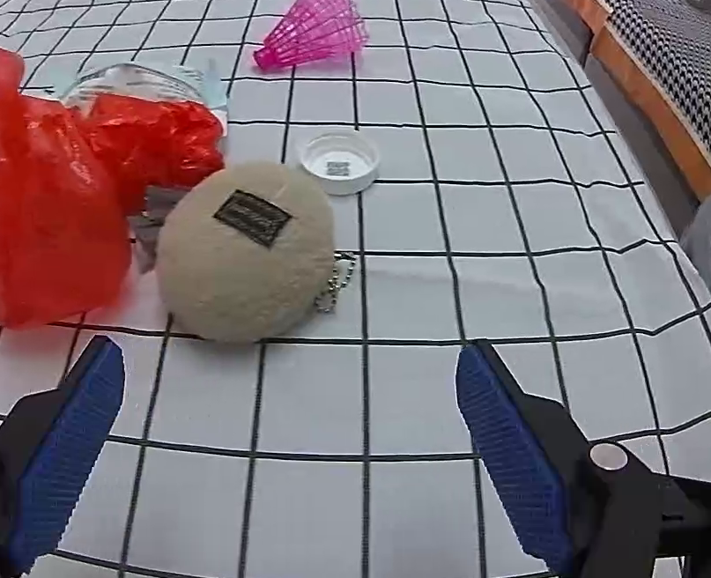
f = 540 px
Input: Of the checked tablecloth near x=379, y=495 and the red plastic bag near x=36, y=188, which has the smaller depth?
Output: the red plastic bag
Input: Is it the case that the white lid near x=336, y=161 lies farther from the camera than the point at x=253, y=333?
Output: yep
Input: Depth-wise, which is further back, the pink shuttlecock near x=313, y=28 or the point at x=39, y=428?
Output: the pink shuttlecock near x=313, y=28
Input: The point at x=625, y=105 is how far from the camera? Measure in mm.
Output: ~1170 millimetres
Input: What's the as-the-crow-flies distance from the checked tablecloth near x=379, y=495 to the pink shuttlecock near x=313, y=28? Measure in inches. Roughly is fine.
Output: ~11 inches
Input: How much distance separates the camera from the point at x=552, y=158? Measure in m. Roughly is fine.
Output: ~0.28 metres
